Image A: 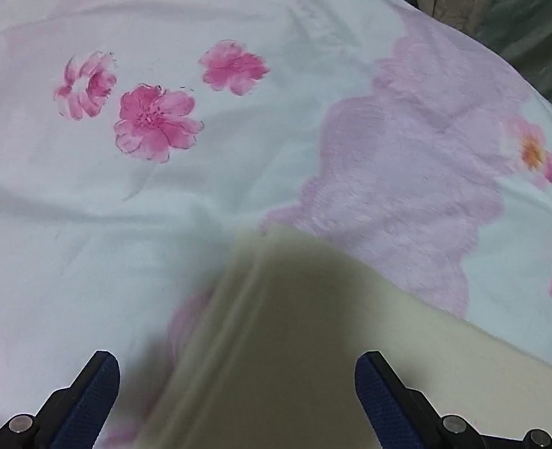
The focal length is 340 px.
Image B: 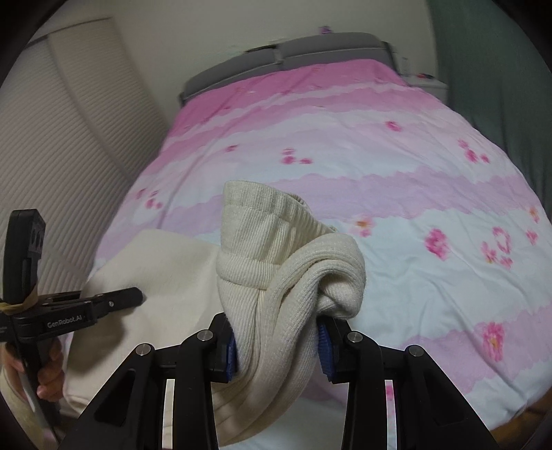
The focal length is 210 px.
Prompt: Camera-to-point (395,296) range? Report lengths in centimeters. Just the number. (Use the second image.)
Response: 31.4

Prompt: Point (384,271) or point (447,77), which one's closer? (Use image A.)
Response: point (384,271)

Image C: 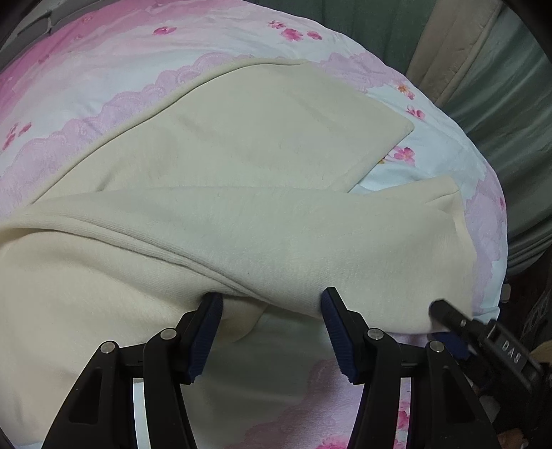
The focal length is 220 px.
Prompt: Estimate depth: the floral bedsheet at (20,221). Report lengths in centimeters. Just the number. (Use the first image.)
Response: 14.4

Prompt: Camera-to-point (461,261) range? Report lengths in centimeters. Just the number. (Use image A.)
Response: 18.0

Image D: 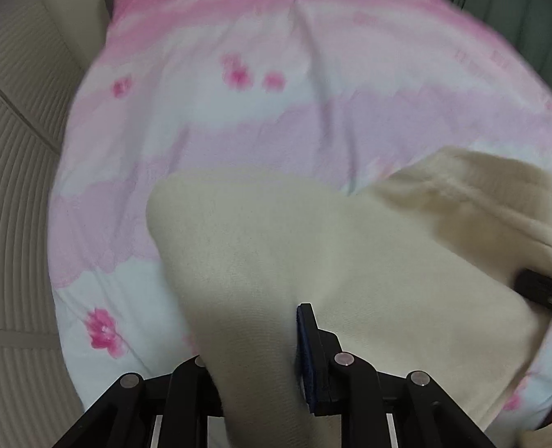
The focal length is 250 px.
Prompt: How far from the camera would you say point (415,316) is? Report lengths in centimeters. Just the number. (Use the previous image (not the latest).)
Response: 14.2

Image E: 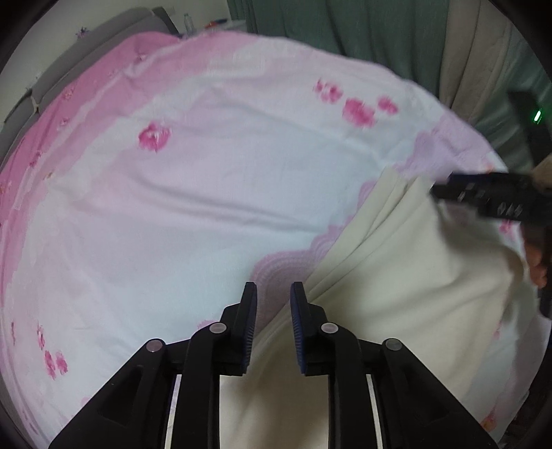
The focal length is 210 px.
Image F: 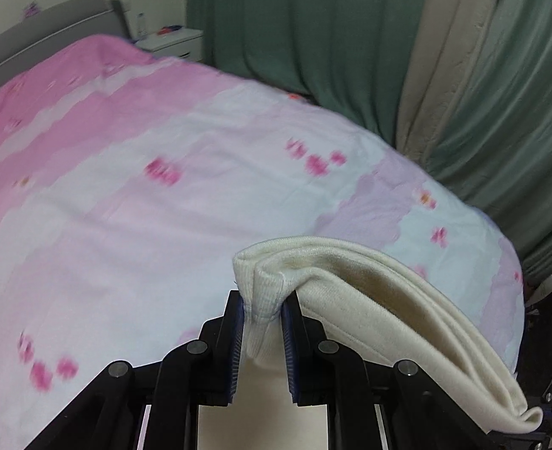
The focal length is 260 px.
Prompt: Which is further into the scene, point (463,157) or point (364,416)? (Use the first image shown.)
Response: point (463,157)

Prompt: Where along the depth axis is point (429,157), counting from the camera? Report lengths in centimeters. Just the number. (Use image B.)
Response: 43.8

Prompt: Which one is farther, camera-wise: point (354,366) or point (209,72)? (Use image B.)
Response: point (209,72)

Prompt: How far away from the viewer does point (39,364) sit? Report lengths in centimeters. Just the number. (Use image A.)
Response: 12.4

